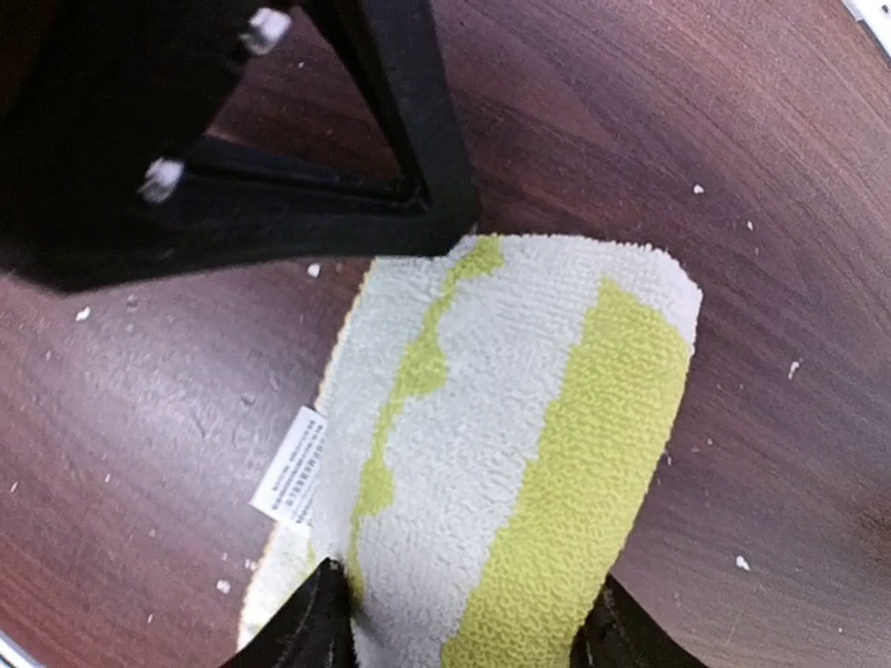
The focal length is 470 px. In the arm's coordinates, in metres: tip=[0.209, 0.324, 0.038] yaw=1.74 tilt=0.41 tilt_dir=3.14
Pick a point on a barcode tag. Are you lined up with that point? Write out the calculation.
Barcode tag: at (283, 494)
Going straight down, the gripper lands at: (460, 583)
Gap right in the image ≈ -0.045 m
Gap up in the image ≈ 0.013 m
Image right, in the arm's axes = (cos(yaw), sin(yaw)) = (cos(1.74), sin(1.74)) = (-0.168, 0.986)
Image up, in the arm's axes = (-sin(yaw), cos(yaw)) = (-0.986, -0.168)
Move = gap right × image right + gap up × image up = -0.045 × (-0.168, 0.986) + 0.013 × (-0.986, -0.168) = (-0.005, -0.047) m
Target = tip + move = (0.209, 0.324) + (-0.005, -0.047) = (0.204, 0.277) m
Distance to move = √((-0.005)² + (-0.047)²) = 0.047 m
Lined up (within 0.02 m)? 0.047 ≥ 0.02, so no
